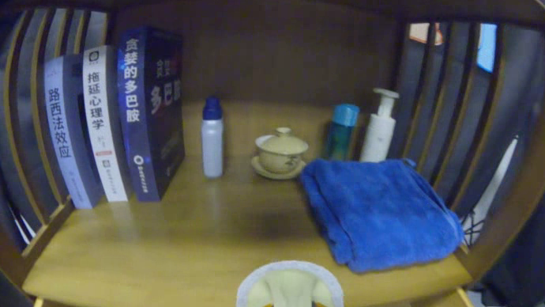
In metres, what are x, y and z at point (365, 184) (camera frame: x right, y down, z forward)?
(0.115, 0.041, 0.305)

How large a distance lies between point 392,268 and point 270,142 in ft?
0.89

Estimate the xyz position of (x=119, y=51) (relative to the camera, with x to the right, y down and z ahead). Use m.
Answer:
(-0.180, -0.152, 0.246)

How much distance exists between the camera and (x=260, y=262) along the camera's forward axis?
9.44 inches

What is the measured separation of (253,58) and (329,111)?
0.18 m

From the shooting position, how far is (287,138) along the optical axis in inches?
16.15

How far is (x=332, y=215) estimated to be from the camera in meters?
0.27

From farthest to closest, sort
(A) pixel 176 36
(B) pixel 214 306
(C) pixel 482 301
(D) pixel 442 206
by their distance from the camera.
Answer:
(C) pixel 482 301, (A) pixel 176 36, (D) pixel 442 206, (B) pixel 214 306

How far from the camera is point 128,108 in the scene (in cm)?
27.8

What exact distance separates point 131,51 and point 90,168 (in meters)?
0.19

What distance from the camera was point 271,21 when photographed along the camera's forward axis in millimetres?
397

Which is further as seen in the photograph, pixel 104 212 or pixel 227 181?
pixel 227 181

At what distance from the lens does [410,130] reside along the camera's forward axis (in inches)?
15.63

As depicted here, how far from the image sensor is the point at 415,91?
0.38 meters

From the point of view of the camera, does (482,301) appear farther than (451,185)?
Yes

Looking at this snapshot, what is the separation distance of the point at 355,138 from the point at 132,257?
1.459 feet

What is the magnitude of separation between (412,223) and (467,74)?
249mm

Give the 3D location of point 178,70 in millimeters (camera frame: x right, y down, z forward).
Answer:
(-156, -167, 395)

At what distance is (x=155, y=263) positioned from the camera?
0.23 metres

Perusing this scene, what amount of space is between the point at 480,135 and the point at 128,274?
1.450ft

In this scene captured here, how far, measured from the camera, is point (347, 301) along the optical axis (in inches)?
7.54

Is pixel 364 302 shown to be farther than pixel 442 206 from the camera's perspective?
No

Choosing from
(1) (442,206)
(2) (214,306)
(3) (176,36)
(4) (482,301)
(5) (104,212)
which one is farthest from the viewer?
(4) (482,301)
